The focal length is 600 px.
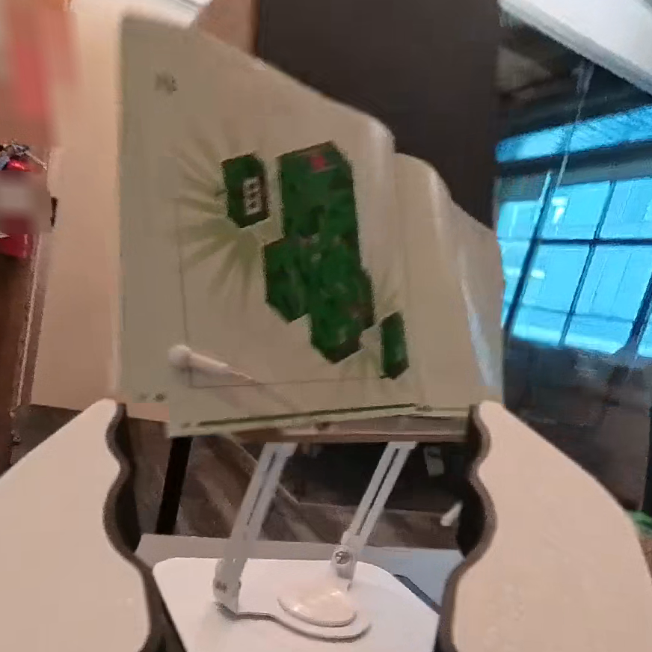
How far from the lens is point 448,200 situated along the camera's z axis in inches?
18.72

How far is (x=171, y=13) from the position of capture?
3648 mm

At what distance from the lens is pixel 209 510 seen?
253.8cm

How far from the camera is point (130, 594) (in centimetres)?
7.2

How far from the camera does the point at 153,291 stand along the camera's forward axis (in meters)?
0.287

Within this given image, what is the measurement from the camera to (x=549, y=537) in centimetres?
8.6
